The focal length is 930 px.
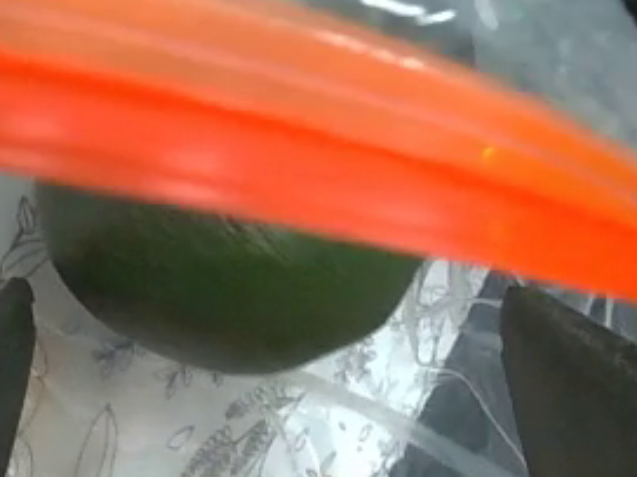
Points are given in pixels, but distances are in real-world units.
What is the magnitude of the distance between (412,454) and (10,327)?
141 mm

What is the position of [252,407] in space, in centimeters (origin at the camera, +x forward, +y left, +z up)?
(20.5, 1.5, -3.7)

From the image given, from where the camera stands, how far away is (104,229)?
0.435ft

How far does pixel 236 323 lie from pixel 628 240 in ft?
0.196

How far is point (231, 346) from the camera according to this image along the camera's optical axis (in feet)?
0.465

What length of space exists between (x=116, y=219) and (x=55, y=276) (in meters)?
0.041

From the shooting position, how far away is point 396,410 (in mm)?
245

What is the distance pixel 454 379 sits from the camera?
10.37 inches

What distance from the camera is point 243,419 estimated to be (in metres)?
0.204

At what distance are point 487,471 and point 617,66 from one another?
0.154 m

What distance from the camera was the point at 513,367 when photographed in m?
0.147

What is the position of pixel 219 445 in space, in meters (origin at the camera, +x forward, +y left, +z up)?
(0.199, 0.021, -0.044)

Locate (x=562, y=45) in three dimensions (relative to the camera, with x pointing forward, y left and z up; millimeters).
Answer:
(160, -42, 33)

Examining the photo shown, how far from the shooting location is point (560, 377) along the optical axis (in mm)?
123

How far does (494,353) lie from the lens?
0.278m

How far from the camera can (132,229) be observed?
0.131m
